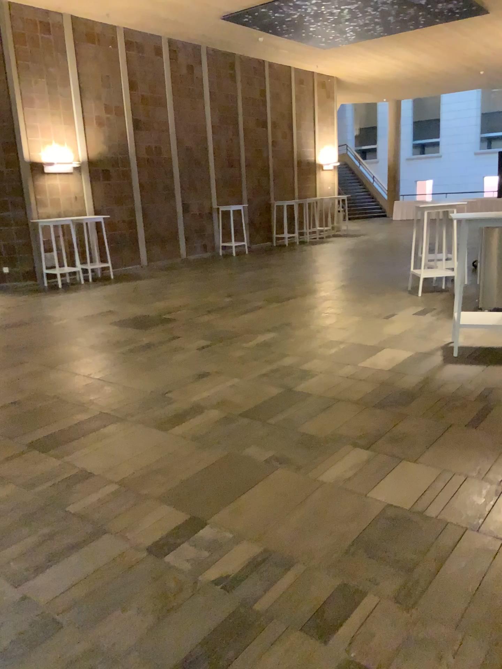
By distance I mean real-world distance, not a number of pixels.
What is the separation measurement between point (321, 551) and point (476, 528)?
696mm

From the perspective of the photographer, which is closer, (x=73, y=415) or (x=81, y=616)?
(x=81, y=616)

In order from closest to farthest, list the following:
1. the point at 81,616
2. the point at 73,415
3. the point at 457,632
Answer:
the point at 457,632, the point at 81,616, the point at 73,415

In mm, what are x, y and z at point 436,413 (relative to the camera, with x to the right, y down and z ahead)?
(1233, 567, 3678)

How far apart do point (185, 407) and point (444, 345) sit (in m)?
2.45

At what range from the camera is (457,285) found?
470 centimetres

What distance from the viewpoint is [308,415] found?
12.3ft

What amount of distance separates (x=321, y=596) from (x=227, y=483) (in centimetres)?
95

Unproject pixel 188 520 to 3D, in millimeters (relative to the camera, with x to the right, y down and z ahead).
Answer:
(-290, 907, 2619)

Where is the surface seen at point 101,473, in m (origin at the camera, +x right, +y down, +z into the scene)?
(-0.83, 0.82, 3.12)

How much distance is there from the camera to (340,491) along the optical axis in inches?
110

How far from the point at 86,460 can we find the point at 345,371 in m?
2.23

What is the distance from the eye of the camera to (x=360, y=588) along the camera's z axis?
212 centimetres

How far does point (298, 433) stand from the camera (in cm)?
349

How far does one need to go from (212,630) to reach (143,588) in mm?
357

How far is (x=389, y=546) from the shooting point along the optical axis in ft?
7.70

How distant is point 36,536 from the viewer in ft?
8.40

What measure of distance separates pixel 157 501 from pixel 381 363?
2568 mm

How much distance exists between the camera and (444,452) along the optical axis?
123 inches

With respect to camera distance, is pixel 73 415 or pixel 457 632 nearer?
pixel 457 632

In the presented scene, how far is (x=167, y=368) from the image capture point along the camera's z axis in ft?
15.9

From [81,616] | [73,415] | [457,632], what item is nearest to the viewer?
[457,632]
